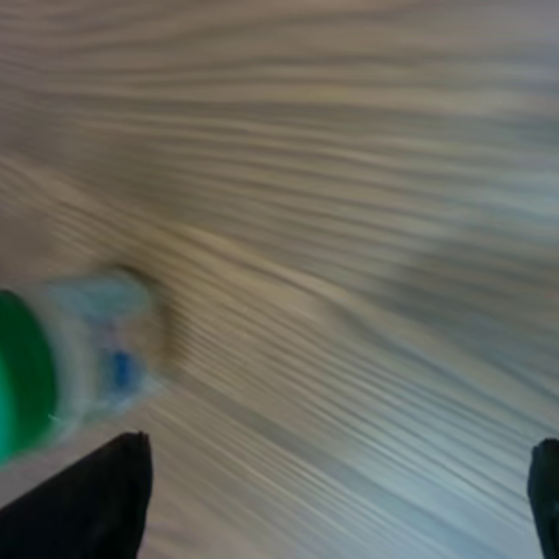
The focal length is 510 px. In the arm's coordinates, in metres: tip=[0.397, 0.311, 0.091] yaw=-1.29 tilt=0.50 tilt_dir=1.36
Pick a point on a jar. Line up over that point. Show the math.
Jar: at (38, 356)
Going straight down, the gripper lands at: (461, 328)
Error right in the image ~ -0.143 m
Error up in the image ~ -0.013 m
Image right, in the arm's axes = (cos(yaw), sin(yaw)) = (cos(-1.29), sin(-1.29)) = (0.277, -0.961)
Image up, in the arm's axes = (-sin(yaw), cos(yaw)) = (0.961, 0.277)
Move = error right * image right + error up * image up = -0.143 * (0.277, -0.961) + (-0.013) * (0.961, 0.277) = (-0.052, 0.134) m
Target = tip + move = (0.397, 0.311) + (-0.052, 0.134) = (0.345, 0.445) m
Distance to move = sqrt((-0.052)**2 + 0.134**2) = 0.144 m
Lined up already (within 0.02 m)? 0.144 >= 0.02, so no
